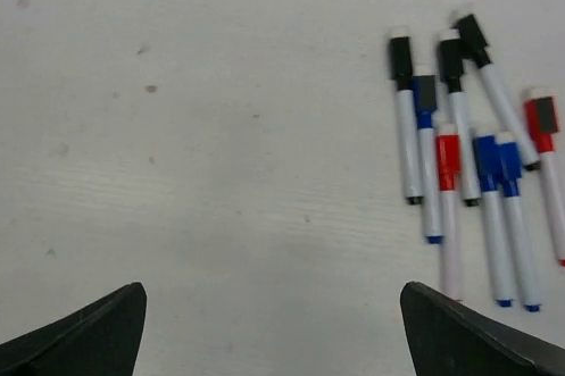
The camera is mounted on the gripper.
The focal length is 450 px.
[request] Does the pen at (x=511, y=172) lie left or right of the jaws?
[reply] right
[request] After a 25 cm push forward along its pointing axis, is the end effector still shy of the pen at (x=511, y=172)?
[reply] no
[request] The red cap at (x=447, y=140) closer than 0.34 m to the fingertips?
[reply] yes
